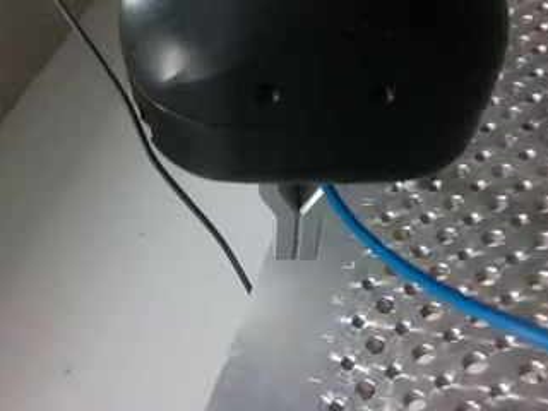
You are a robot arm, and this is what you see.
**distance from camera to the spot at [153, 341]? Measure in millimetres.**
Approx. 1178 mm.

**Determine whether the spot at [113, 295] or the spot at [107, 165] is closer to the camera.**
The spot at [113, 295].

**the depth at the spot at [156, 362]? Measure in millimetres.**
Approx. 1139 mm.

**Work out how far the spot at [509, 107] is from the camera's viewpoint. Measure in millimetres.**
Approx. 283 mm.

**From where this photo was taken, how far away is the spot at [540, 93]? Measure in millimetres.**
Approx. 281 mm.

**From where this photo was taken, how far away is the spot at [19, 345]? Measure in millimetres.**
Approx. 1357 mm.

